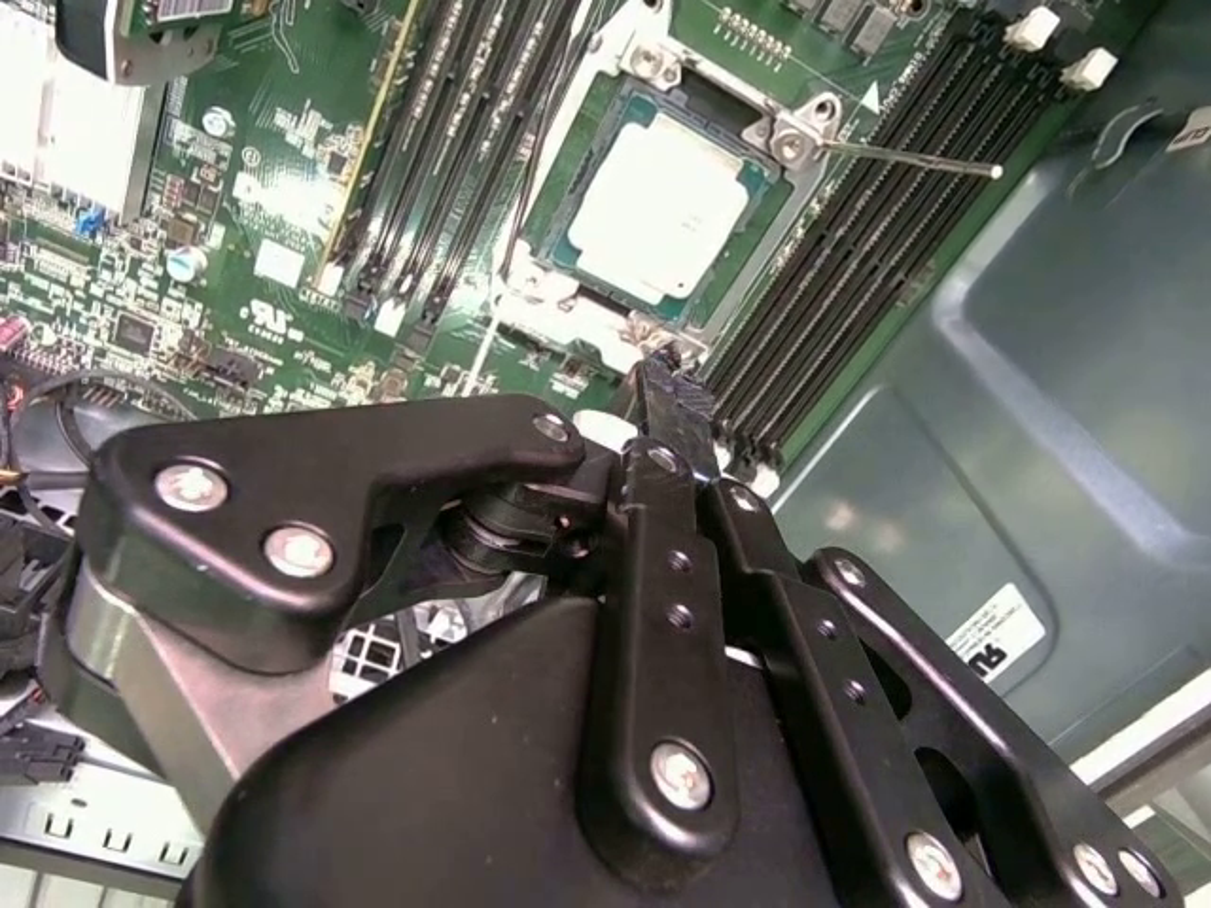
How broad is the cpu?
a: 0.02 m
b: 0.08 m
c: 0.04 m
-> c
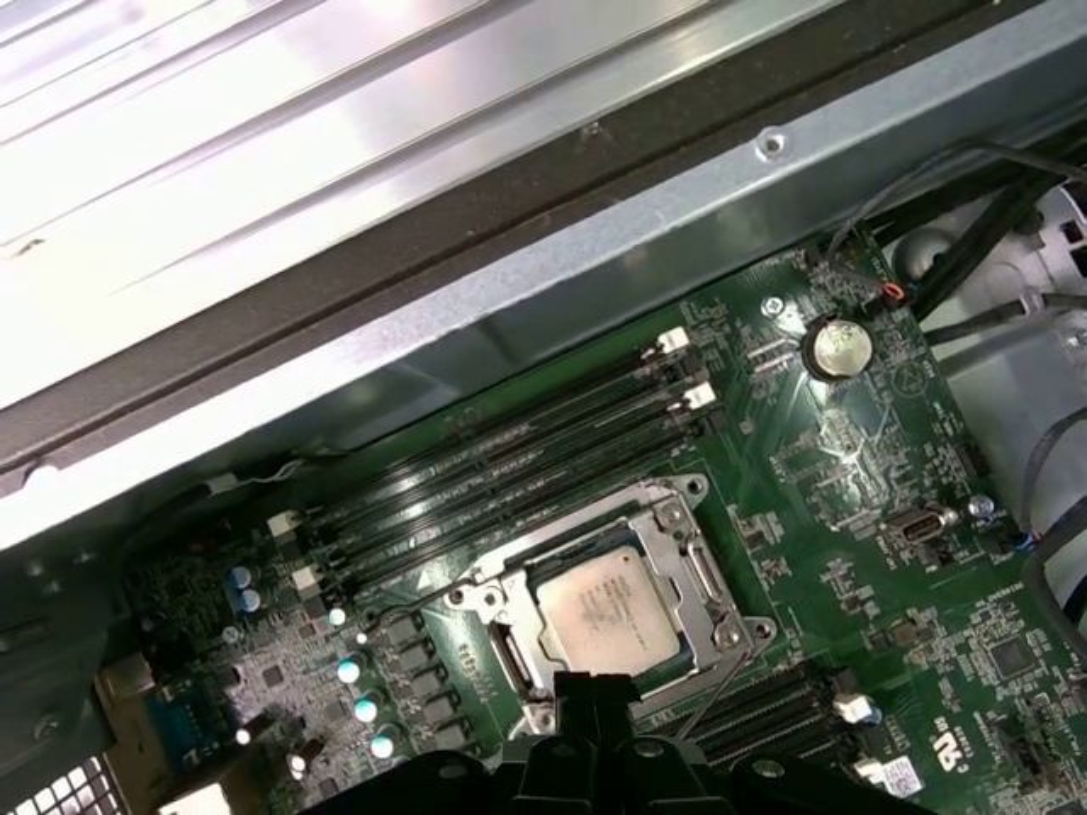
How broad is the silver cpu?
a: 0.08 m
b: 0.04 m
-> b
